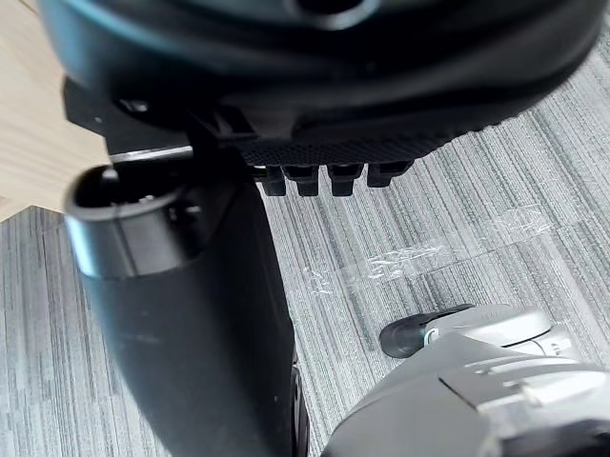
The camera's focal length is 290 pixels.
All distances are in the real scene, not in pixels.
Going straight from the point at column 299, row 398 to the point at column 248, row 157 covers 7.1 centimetres.
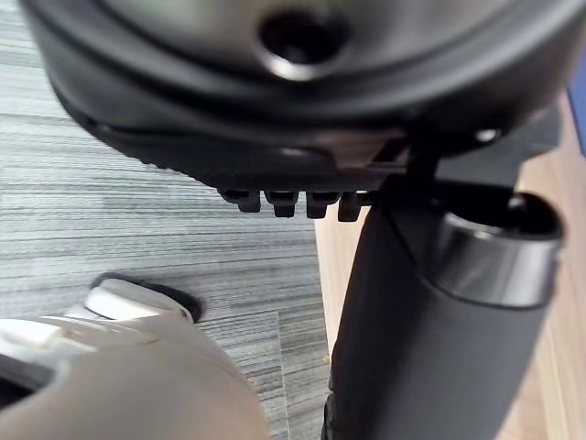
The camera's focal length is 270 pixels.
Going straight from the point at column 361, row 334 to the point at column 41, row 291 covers 63.0 centimetres.
